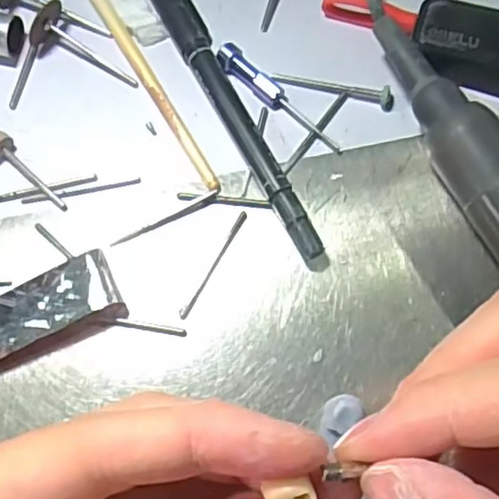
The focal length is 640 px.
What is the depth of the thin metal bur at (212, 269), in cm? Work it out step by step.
Edges: (246, 213), (180, 318)
Actual size ≈ 4.4 cm
Size in the image = √((246 − 180)² + (318 − 213)²) = 124 px
Distance from the camera = focal length × actual size ÷ size in the image = 640 × 4.4 ÷ 124 = 22.7 cm
